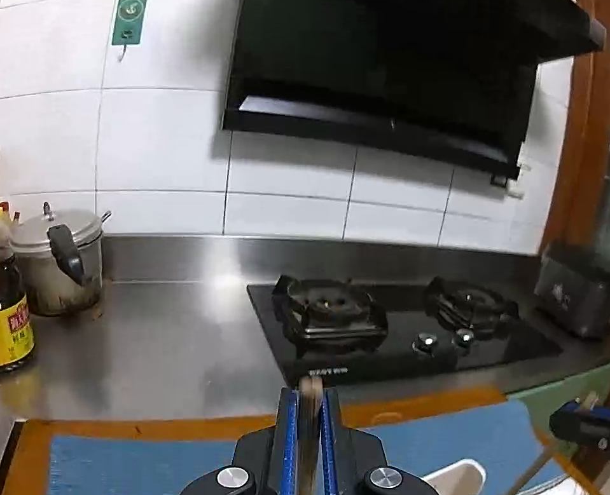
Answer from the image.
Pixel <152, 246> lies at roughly 0.915 m from the camera.
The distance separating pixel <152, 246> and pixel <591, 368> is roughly 1.199 m.
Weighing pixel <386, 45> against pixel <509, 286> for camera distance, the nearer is pixel <386, 45>.
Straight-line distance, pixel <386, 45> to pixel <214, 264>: 0.698 m.
